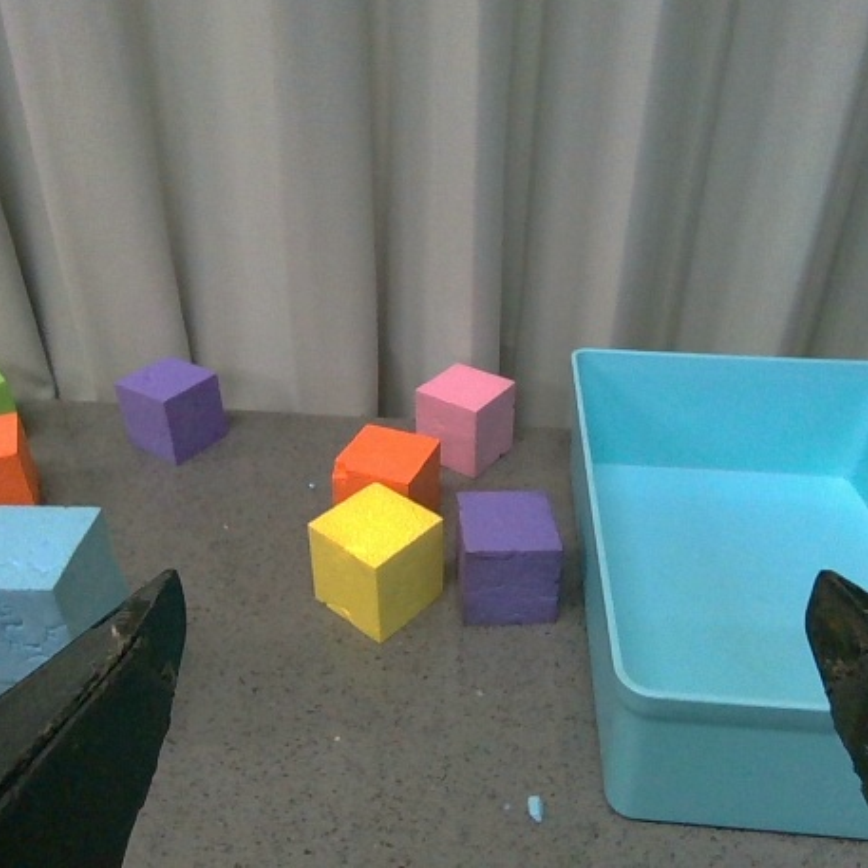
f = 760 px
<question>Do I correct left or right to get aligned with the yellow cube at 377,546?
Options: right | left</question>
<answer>left</answer>
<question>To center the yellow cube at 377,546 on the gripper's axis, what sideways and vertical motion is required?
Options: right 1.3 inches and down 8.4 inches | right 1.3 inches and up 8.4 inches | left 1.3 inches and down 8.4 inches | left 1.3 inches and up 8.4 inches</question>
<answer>left 1.3 inches and down 8.4 inches</answer>
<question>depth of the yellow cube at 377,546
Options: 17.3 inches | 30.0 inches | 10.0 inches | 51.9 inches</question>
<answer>17.3 inches</answer>
